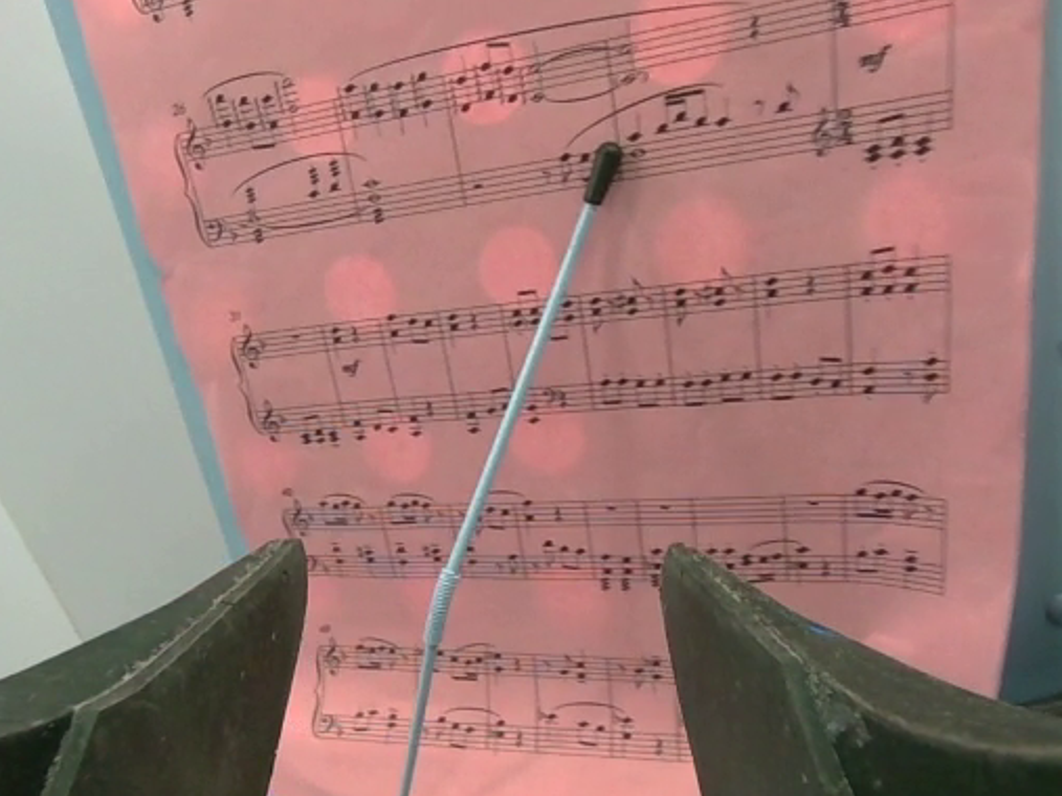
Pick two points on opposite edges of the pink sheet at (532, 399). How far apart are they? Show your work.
Actual size: about 20.3 cm
Opposite edges: (204, 399), (1025, 399)
Size in pixels = 1025 - 204 = 821 px
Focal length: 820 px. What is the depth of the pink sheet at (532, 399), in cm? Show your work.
Depth = focal length * actual size / size in pixels = 820 * 20.3 / 821 = 20.3 cm
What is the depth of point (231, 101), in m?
0.195
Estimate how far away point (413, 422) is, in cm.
21.6
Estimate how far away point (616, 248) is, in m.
0.187
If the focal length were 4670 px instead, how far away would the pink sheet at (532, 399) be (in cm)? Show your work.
Depth = focal length * actual size / size in pixels = 4670 * 20.3 / 821 = 115.5 cm
